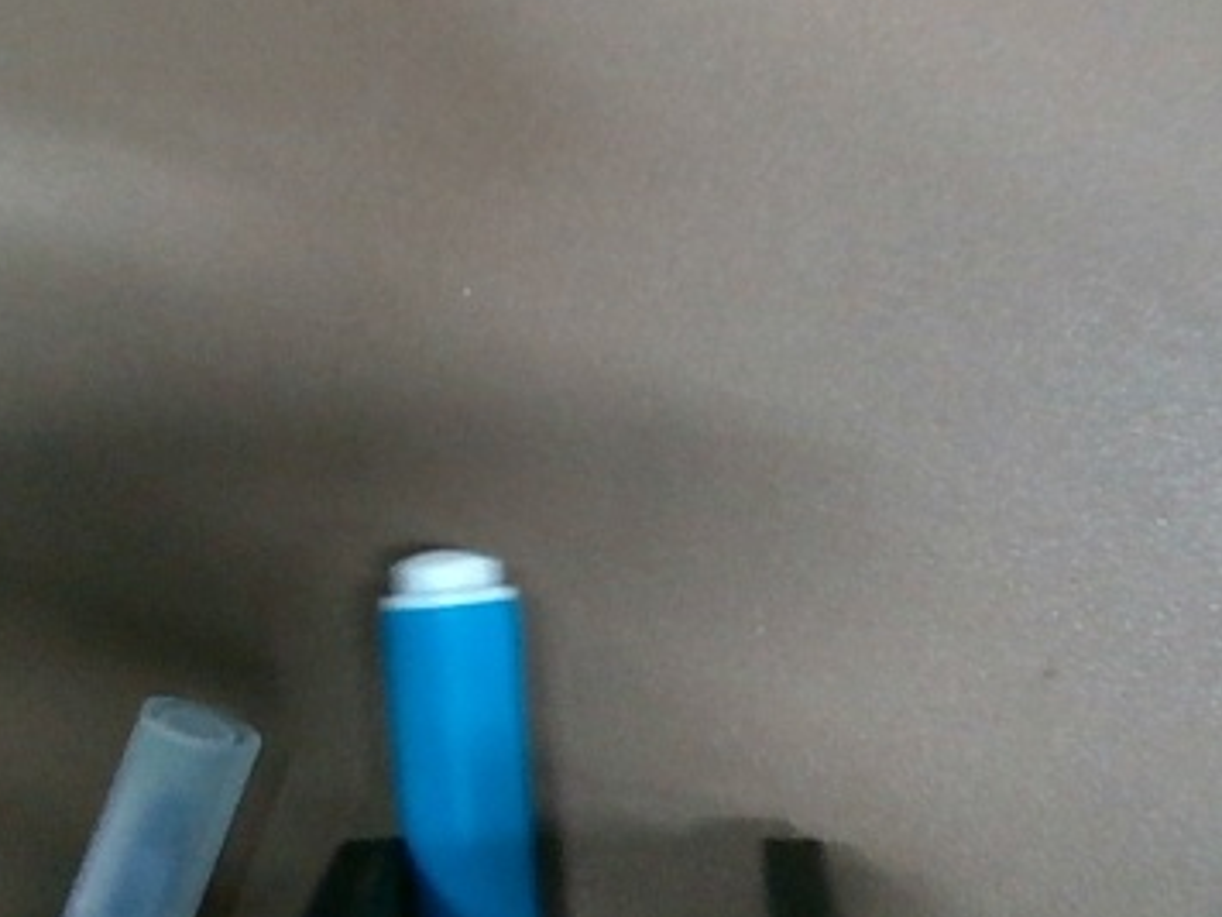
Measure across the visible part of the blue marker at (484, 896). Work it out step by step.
Physical span ~ 1.4 cm
Opposite edges: (420, 901), (540, 893)
Apparent span = sqrt((540 - 420)**2 + (901 - 893)**2) = 120 px
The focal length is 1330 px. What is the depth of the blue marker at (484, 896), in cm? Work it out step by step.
Distance from the camera = focal length * physical span / apparent span = 1330 * 1.4 / 120 = 15.5 cm
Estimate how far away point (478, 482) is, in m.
0.166
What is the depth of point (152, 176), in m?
0.175
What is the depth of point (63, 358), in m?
0.175
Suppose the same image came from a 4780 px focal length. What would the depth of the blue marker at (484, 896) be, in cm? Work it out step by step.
Distance from the camera = focal length * physical span / apparent span = 4780 * 1.4 / 120 = 55.8 cm
